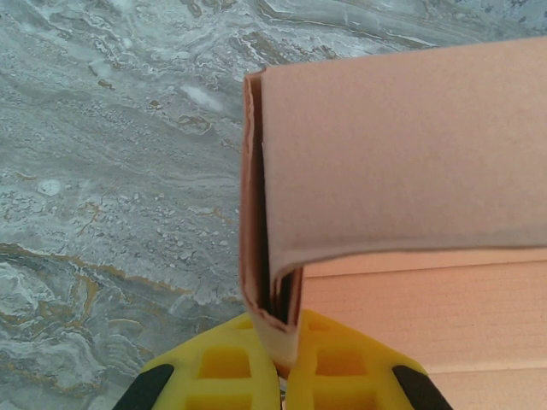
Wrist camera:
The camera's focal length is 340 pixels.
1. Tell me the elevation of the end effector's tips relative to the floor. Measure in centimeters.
around 9.1 cm
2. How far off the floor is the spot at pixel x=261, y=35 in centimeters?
around 0.0 cm
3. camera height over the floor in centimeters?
around 18.5 cm
